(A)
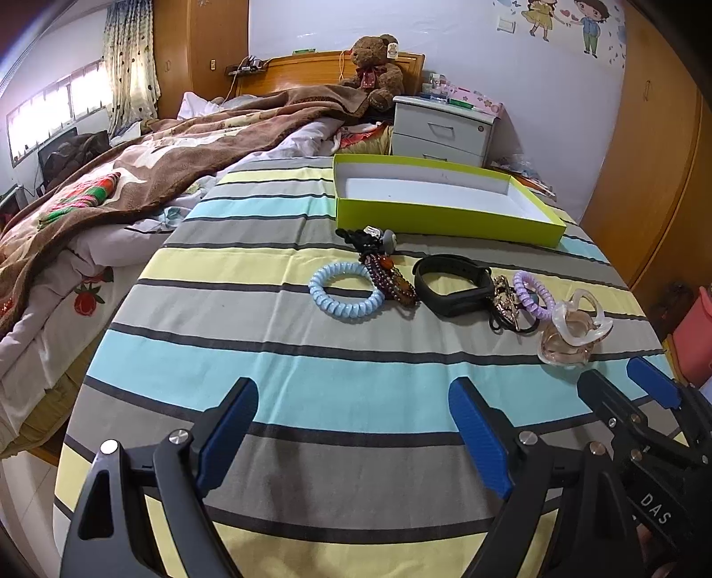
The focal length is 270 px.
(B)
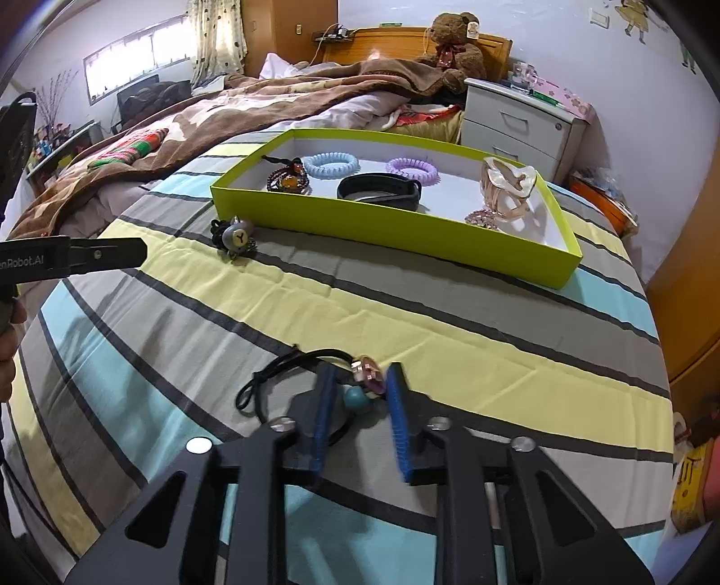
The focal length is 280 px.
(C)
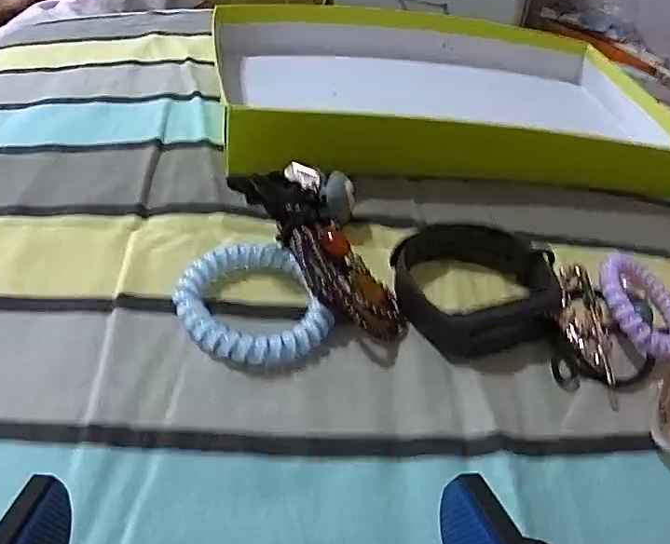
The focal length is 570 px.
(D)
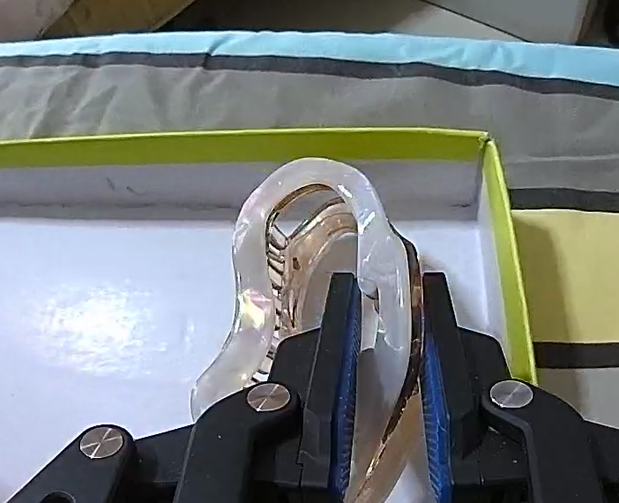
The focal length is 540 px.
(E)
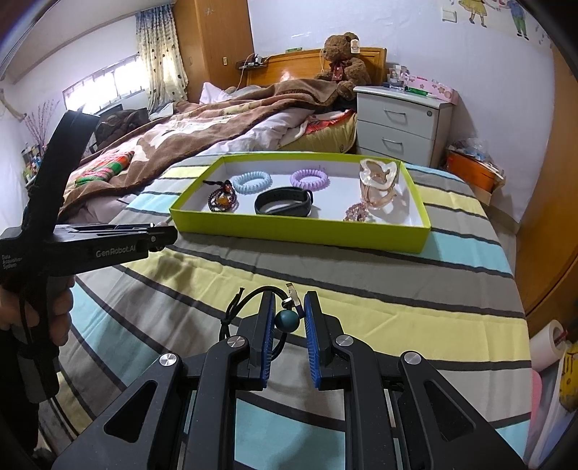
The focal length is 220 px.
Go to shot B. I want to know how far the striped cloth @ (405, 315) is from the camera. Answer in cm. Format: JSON {"estimate_cm": 14.9}
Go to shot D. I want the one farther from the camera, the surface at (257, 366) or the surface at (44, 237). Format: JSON {"estimate": "surface at (44, 237)"}
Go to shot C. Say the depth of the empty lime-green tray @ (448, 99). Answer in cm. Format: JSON {"estimate_cm": 33.4}
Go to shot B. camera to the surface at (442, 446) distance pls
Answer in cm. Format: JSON {"estimate_cm": 6.9}
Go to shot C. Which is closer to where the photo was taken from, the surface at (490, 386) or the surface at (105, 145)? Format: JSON {"estimate": "surface at (490, 386)"}
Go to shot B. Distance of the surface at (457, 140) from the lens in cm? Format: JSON {"estimate_cm": 86.5}
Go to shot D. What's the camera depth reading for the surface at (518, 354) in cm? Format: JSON {"estimate_cm": 11.5}
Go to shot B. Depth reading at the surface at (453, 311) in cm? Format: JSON {"estimate_cm": 15.1}
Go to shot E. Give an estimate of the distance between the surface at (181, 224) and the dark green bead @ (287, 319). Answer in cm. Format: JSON {"estimate_cm": 18.9}
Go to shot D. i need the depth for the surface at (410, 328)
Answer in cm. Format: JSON {"estimate_cm": 10.2}
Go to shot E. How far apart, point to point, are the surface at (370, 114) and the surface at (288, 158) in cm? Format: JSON {"estimate_cm": 78.3}
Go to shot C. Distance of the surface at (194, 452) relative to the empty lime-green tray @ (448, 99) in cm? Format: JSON {"estimate_cm": 26.3}
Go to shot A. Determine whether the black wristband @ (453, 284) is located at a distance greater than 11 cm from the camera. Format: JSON {"estimate": true}
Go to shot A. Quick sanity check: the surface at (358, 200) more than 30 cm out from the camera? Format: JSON {"estimate": false}
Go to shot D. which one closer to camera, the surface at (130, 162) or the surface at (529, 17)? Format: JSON {"estimate": "surface at (130, 162)"}
